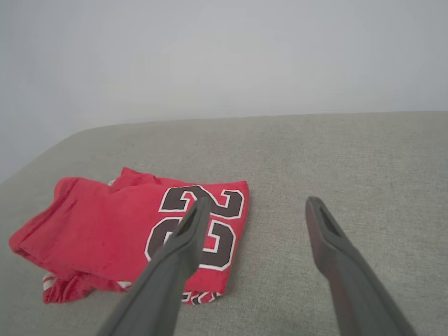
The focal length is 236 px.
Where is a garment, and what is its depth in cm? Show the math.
Pixel: (129, 236)
Edge pixels: (13, 234), (241, 237)
Apparent size = sqrt((241 - 13)^2 + (237 - 234)^2) = 228 px
Real size ≈ 22.3 cm
Depth = focal length * real size / apparent size = 236 * 22.3 / 228 = 23.1 cm
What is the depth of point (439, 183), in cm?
24.9
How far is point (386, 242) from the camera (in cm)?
21.3
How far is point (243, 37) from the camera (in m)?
0.532
